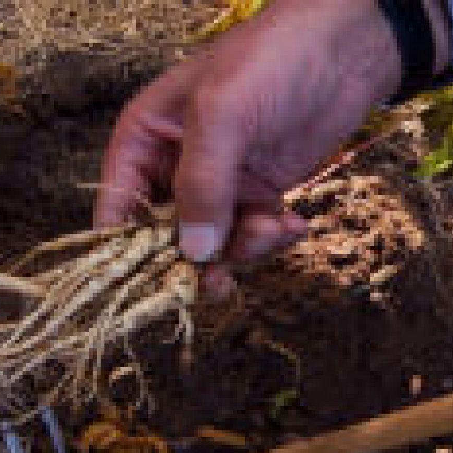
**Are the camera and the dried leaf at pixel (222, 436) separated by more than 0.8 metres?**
no

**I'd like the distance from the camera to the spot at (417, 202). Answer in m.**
0.674 metres

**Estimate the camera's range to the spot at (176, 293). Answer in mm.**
566 millimetres

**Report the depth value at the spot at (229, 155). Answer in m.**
0.526 metres

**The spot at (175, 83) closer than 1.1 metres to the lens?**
yes

